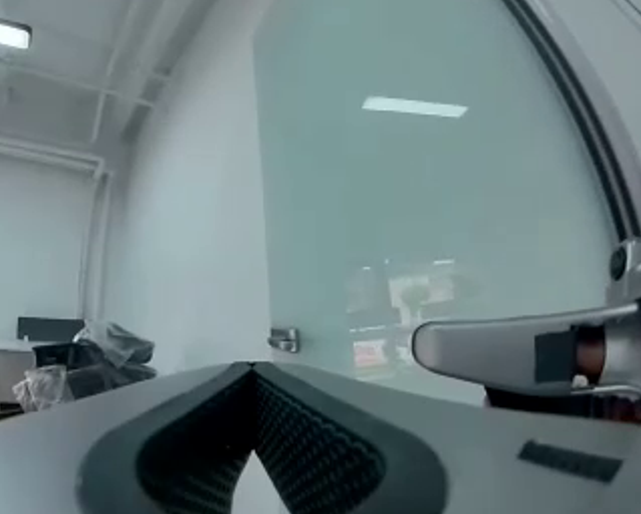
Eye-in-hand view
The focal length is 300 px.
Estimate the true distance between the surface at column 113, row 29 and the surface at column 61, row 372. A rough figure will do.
10 ft
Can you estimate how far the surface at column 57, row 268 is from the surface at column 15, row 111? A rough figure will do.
7 ft
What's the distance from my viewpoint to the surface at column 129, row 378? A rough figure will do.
5 ft
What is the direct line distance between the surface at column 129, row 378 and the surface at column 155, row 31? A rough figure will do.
9 ft
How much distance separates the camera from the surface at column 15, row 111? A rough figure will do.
7 ft
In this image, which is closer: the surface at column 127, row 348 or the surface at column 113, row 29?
the surface at column 127, row 348
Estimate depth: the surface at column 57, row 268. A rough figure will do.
9 ft
